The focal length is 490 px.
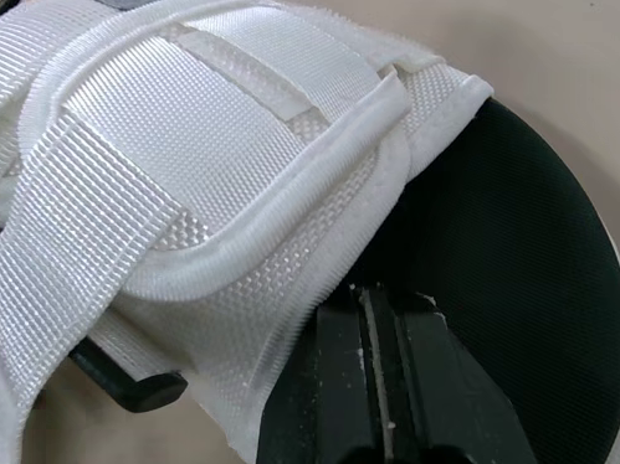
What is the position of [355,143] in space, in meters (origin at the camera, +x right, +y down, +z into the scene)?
(0.008, -0.015, 0.083)

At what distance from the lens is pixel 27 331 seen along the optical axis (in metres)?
0.081

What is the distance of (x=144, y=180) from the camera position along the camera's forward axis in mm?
76

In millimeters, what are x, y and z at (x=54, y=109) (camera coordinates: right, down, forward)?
(-43, -21, 83)

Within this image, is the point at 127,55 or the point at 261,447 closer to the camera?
the point at 261,447

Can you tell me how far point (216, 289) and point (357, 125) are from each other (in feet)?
0.119

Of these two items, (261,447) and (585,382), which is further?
(585,382)

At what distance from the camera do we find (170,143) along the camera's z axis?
7.9 cm

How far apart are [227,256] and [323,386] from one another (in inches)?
0.99

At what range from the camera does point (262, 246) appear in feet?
0.245

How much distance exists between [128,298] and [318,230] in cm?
3.4

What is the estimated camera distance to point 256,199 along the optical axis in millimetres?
75

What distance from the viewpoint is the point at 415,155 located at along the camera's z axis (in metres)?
0.095

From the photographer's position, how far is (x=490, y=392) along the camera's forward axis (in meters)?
0.065

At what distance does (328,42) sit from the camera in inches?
3.71

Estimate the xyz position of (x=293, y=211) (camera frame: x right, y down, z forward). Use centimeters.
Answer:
(-0.3, -0.3, 7.6)

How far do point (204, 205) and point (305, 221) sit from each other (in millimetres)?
16

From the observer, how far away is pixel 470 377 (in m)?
0.065

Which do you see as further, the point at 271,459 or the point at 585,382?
the point at 585,382

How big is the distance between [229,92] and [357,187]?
2.8cm
